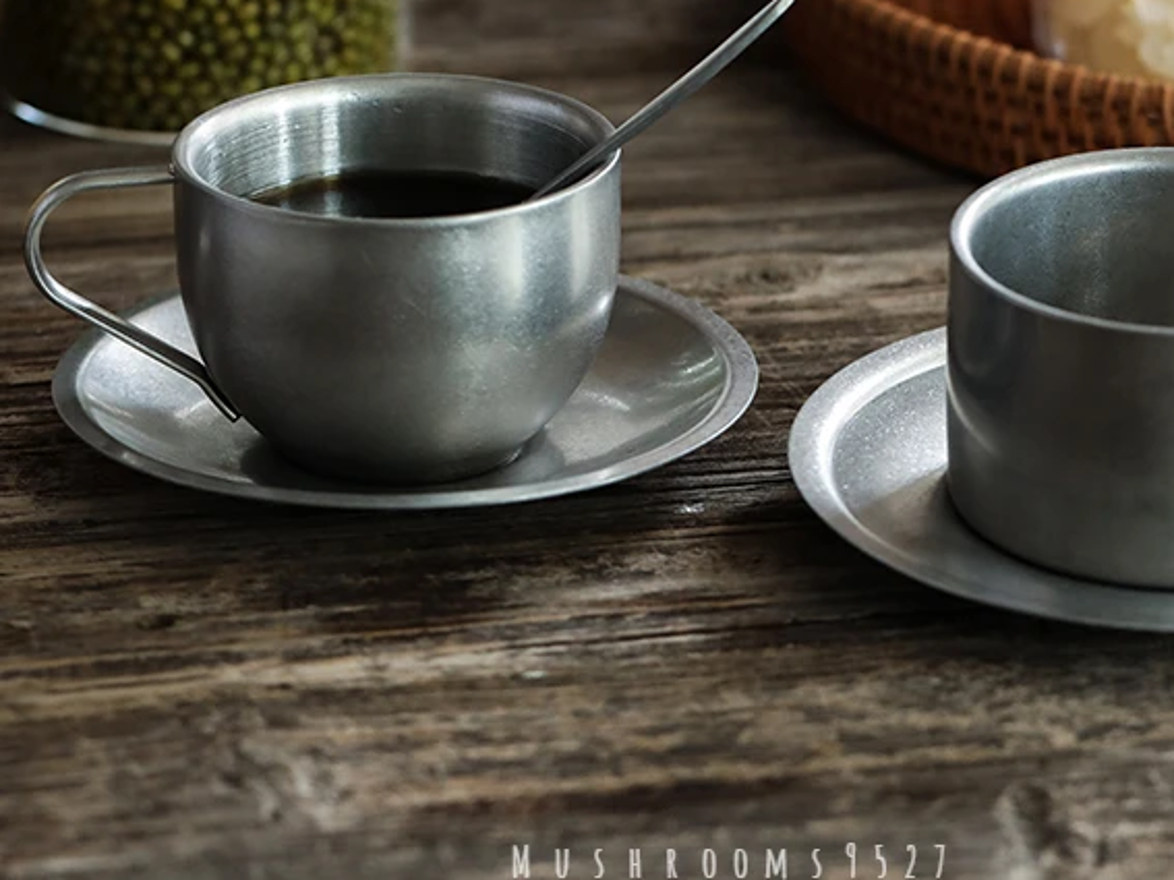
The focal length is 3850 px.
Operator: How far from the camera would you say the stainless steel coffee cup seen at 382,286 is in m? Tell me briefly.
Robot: About 0.725 metres.
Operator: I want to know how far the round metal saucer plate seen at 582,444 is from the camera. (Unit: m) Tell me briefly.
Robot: Close to 0.772 metres.
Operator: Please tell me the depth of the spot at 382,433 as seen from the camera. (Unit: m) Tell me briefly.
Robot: Roughly 0.739 metres from the viewpoint.
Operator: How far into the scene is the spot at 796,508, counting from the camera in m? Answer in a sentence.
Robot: Its depth is about 0.762 metres.
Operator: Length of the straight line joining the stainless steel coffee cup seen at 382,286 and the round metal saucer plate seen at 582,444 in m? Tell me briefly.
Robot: ~0.067 metres
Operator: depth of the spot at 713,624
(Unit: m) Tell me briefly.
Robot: About 0.725 metres from the camera.
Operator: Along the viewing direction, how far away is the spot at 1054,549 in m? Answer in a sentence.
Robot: I'd estimate 0.716 metres.
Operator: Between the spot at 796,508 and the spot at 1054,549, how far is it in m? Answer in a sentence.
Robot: I'd say 0.066 metres.
